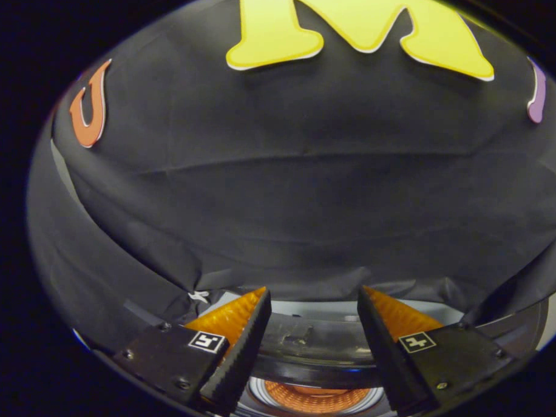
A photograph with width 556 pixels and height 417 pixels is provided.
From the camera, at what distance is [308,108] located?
24.0 centimetres

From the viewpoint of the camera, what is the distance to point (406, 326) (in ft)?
0.230

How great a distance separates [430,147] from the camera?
0.755ft

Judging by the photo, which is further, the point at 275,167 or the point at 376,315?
the point at 275,167

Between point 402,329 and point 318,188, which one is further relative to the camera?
point 318,188

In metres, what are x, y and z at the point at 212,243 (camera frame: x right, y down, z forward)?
(-0.203, 0.118, 0.559)

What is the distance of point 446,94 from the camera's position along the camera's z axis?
0.493 ft

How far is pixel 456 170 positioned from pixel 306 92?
1.007 ft

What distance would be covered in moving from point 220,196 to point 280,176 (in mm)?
157

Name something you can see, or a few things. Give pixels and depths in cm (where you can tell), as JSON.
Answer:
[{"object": "black cloth wall", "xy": [312, 193], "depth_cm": 36.4}, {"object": "washing machine", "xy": [312, 345]}]

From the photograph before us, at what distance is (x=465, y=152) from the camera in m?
0.206

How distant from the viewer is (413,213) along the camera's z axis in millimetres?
340

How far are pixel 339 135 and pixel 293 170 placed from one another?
106 millimetres

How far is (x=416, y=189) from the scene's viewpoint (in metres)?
0.298

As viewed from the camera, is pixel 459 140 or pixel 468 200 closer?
pixel 459 140

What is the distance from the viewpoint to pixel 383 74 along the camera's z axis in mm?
168

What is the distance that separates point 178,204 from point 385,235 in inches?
20.98

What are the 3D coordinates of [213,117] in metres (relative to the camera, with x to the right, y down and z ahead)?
(-0.113, -0.168, 0.275)
